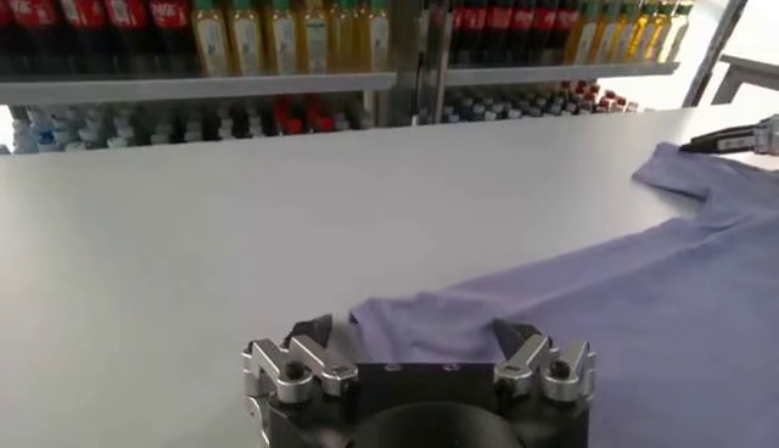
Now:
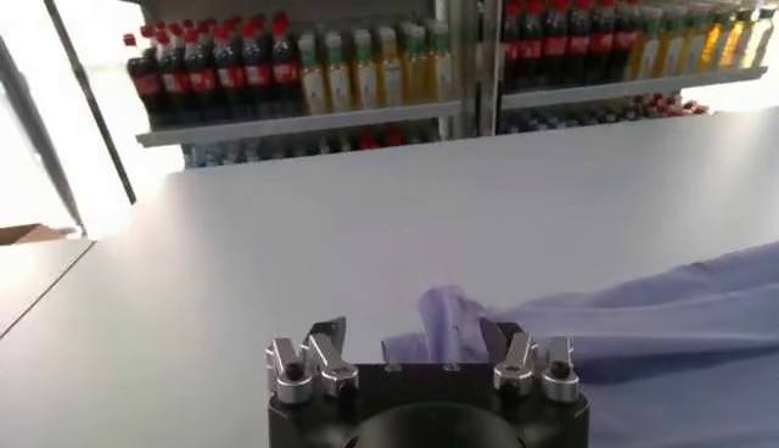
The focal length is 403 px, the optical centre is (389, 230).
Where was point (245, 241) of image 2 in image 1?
[106, 317]
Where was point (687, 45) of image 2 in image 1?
[618, 33]
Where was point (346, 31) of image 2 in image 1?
out of view
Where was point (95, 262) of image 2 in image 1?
out of view
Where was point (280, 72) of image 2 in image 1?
[161, 13]
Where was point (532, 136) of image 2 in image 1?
[518, 126]
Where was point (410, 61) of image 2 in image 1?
[339, 18]
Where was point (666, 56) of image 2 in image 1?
[600, 42]
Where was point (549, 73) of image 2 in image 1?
[491, 49]
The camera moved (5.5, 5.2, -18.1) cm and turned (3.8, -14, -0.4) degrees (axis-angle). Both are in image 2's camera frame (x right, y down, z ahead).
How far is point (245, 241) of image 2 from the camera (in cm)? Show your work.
In image 1: (106, 317)
Lens distortion: small
With the camera's turn undone = (106, 317) rotated by (-3.8, 14, 0.4) degrees = (230, 331)
Shift in y = 331 − 241 = 90 px
Pixels from centre = 331 − 230 = 101 px
Depth = (focal length × move down − pixels from centre × move ahead) / shift = (403 × 5.2 − 101 × (-18.1)) / 90 = (2095.6 − (-1828.1)) / 90 = 3923.7 / 90 = 43.6 cm
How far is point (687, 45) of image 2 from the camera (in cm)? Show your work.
In image 1: (618, 33)
Lens distortion: small
With the camera's turn undone = (618, 33) rotated by (-3.8, 14, 0.4) degrees = (763, 33)
Shift in x = 763 − 687 = 76 px
Pixels from centre = 763 − 389 = 374 px
Depth = (focal length × move right − pixels from centre × move ahead) / shift = (403 × 5.5 − 374 × (-18.1)) / 76 = (2216.5 − (-6769.4)) / 76 = 8985.9 / 76 = 118.2 cm
